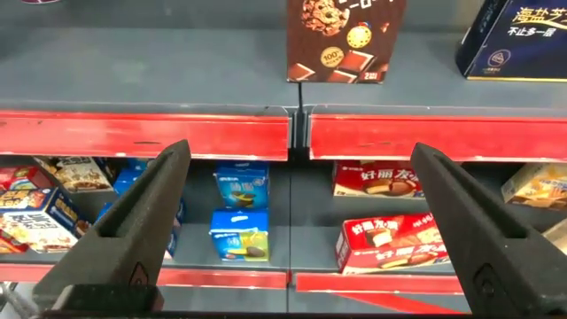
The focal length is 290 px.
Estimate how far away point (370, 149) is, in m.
0.254
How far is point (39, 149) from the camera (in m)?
0.265
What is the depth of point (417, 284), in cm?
57.2
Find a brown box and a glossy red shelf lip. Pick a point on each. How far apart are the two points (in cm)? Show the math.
Brown box: at (341, 30), depth ≈ 22.4 cm
Glossy red shelf lip: at (357, 136), depth ≈ 24.8 cm
Offset across the image ≈ 8.3 cm
Depth offset = 24.8 − 22.4 = 2.4 cm
Straight-line distance = √(offset across the image² + depth offset²) = √(8.3² + 2.4²) = 8.6 cm
